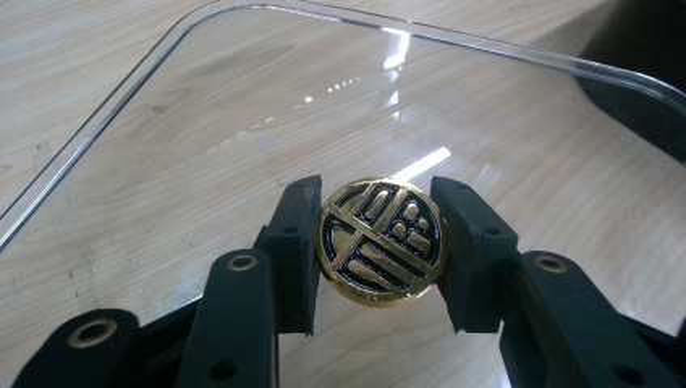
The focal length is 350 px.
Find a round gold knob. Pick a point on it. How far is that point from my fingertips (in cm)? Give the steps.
Where the fingertips would meet: pixel (373, 217), depth: about 11.4 cm
Round gold knob: pixel (381, 241), depth: about 9.2 cm
Ahead = object depth - fingertip depth = 9.2 - 11.4 = -2.2 cm
Right of the fingertips: about 0.0 cm
Down from the fingertips: about 0.5 cm
Distance = sqrt(ahead^2 + right^2 + down^2) = sqrt((-2.2)^2 + 0.0^2 + 0.5^2) = 2.3 cm
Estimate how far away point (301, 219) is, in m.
0.08
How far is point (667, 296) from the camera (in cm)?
14.6
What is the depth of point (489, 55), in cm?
22.7
